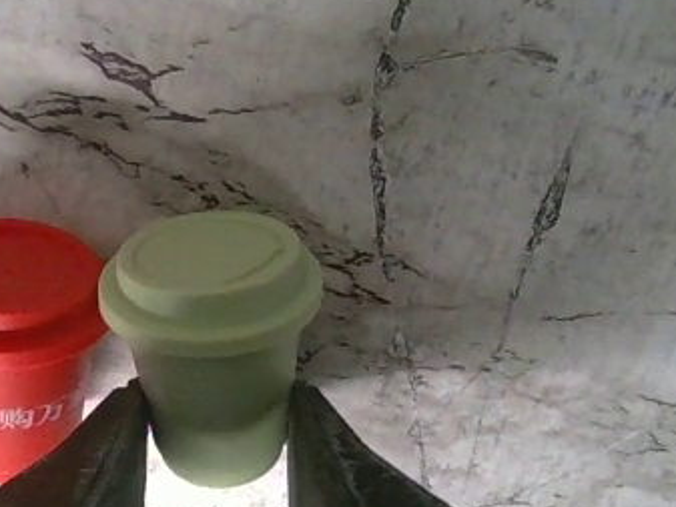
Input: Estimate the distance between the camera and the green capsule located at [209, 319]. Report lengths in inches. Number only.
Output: 4.6
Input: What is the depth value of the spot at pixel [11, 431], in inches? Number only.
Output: 5.1
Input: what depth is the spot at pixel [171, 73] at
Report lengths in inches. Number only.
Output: 5.4
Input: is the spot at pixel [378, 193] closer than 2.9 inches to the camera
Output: No
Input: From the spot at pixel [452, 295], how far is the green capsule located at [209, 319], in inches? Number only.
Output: 2.0
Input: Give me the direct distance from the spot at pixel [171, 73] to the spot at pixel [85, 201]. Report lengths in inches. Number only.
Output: 1.2
